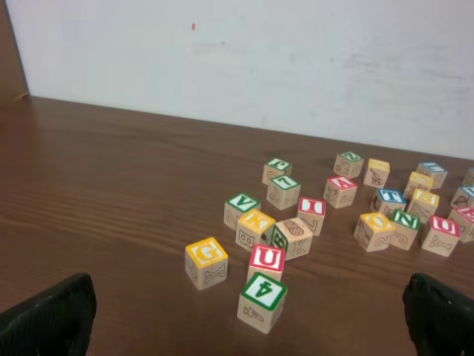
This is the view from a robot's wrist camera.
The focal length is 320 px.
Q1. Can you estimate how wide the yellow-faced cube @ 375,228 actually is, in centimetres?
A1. Something like 4.4 centimetres.

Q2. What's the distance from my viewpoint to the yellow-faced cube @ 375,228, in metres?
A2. Estimated at 0.342 metres.

